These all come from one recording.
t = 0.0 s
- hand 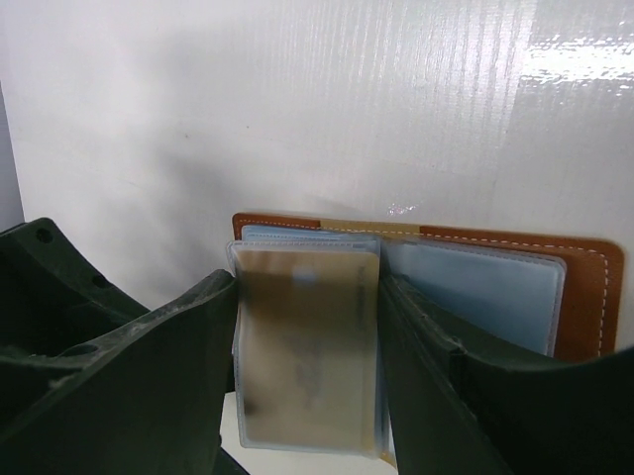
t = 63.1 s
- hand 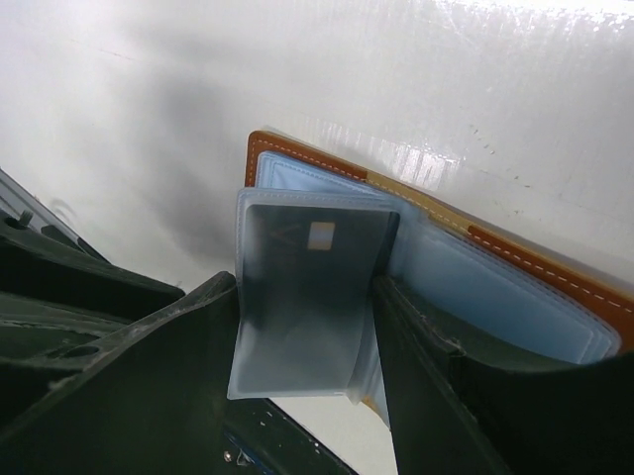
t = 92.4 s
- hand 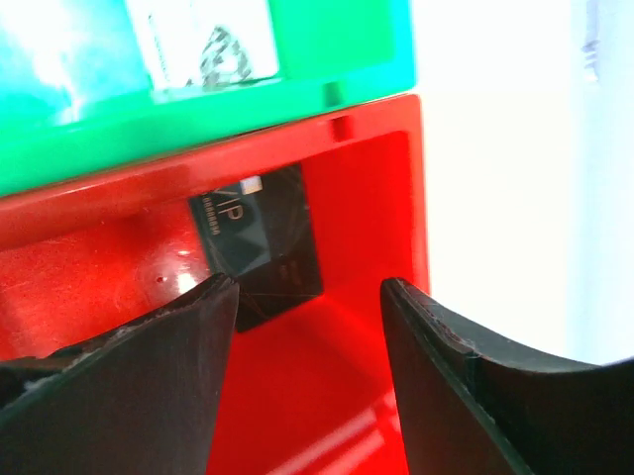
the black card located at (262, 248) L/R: Left.
